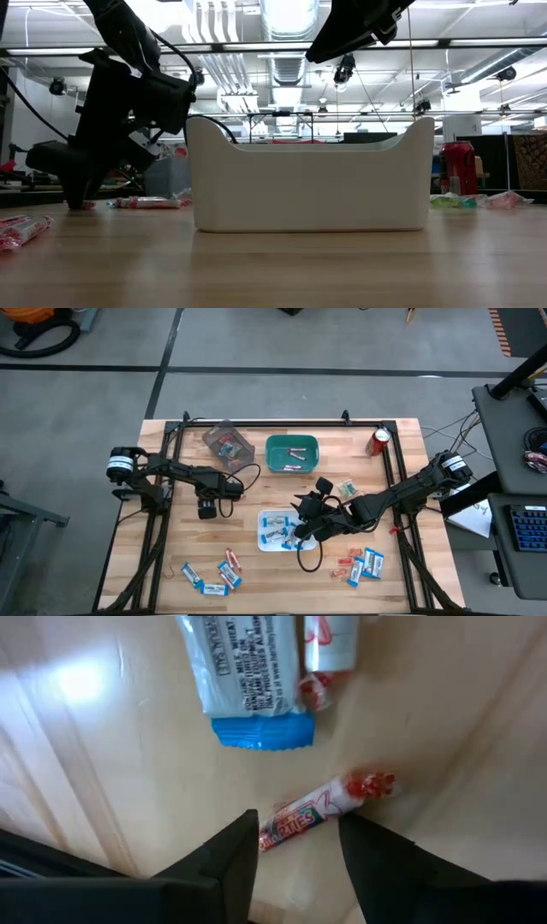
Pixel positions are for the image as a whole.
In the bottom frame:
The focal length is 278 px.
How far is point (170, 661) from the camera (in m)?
0.08
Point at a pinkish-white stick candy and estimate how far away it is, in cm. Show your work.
Location: (323, 809)
Edge pixels: (316, 789), (329, 817)
Size in pixels = sqrt((329 - 316)**2 + (817 - 789)**2) = 31 px
Actual size ~ 1.2 cm
Depth = focal length * actual size / size in pixels = 278 * 1.2 / 31 = 10.8 cm
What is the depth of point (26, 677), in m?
0.11
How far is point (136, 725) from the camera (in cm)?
10.4
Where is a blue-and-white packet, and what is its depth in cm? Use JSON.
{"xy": [248, 675], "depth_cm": 6.8}
